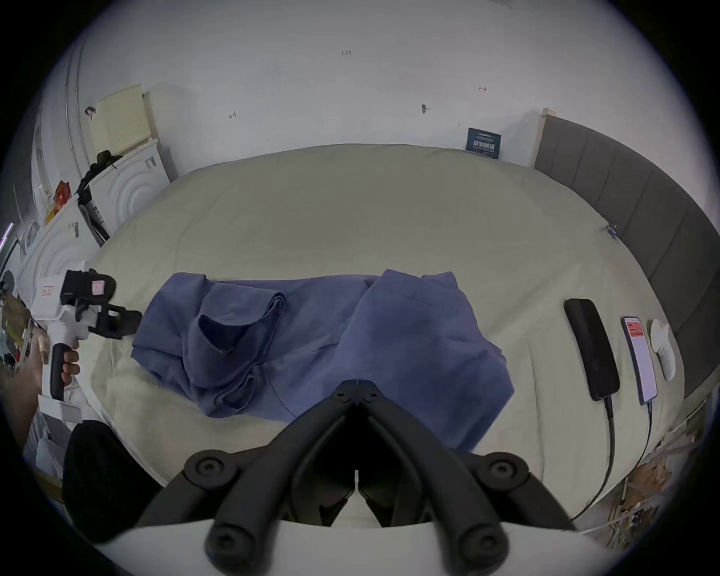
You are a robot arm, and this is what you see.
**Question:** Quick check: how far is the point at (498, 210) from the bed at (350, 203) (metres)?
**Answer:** approx. 0.300 metres

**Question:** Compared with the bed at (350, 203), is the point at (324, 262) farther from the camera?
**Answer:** nope

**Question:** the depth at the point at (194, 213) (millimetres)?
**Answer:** approx. 440 millimetres

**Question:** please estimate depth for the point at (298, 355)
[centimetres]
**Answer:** approx. 15.0 centimetres

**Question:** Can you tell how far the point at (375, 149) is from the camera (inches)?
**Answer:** approx. 27.1 inches

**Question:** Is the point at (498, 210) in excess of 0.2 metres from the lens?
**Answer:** yep

